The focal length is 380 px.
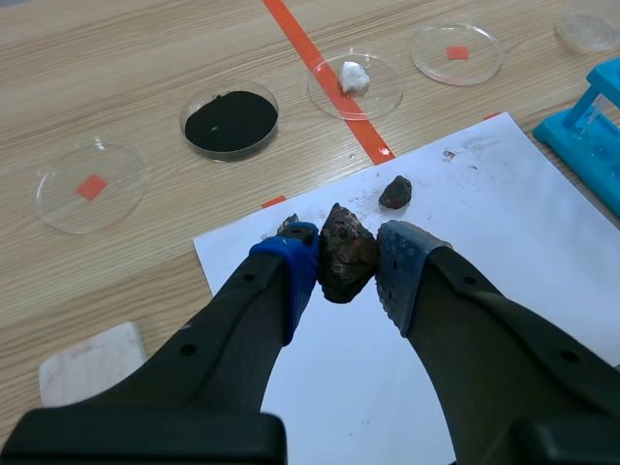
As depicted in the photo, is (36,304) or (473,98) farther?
(473,98)

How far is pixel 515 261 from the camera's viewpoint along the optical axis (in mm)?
280

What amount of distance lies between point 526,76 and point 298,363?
350 millimetres

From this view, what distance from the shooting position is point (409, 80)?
37.0 cm

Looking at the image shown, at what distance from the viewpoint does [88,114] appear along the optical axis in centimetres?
35.4

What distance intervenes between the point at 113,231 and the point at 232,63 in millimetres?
208

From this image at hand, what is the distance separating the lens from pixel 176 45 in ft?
1.310

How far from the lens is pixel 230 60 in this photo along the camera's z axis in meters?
0.387

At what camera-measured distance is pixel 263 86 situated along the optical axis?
369 millimetres

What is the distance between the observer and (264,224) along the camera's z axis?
297mm

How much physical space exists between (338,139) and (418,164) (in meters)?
0.073

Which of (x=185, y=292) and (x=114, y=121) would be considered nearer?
(x=185, y=292)

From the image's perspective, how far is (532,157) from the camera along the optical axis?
12.74 inches

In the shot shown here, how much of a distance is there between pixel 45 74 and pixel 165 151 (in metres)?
0.174

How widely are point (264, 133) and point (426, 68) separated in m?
0.179

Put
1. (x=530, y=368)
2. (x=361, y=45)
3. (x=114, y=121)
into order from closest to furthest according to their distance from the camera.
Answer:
(x=530, y=368)
(x=114, y=121)
(x=361, y=45)

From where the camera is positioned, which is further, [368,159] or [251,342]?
[368,159]

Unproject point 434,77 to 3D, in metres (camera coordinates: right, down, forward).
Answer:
(0.119, -0.159, 0.372)

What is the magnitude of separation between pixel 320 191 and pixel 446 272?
0.709ft

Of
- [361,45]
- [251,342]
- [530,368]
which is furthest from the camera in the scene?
[361,45]

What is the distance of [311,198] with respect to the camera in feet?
1.009

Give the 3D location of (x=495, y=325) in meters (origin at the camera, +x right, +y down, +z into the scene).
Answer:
(0.040, 0.019, 0.082)

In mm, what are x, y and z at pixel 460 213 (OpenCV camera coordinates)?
(116, -21, 300)
